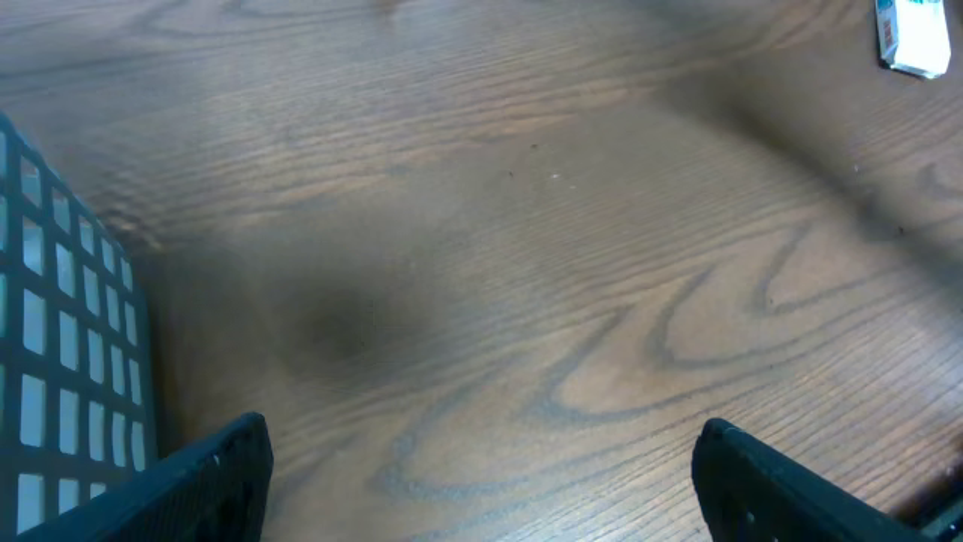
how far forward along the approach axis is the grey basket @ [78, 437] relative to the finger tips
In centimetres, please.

8 centimetres

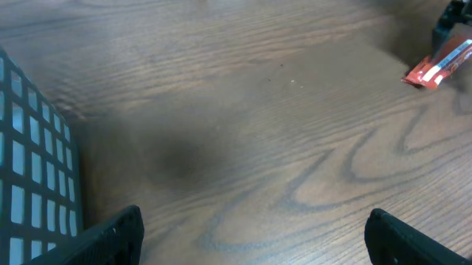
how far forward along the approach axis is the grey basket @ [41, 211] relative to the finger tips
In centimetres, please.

8 centimetres

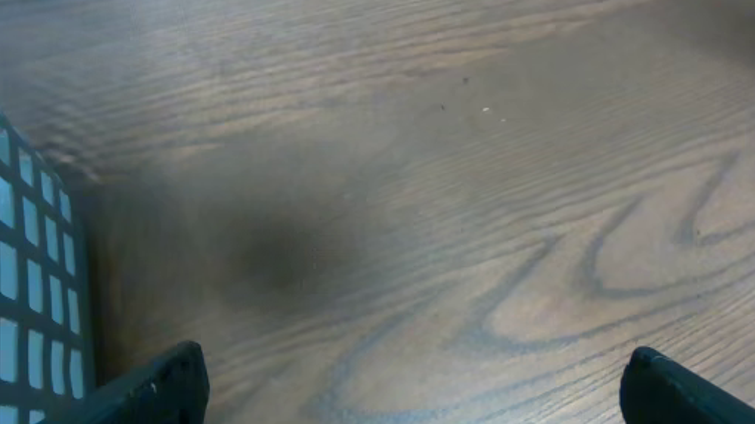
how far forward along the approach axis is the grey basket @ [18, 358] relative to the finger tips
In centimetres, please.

8 centimetres

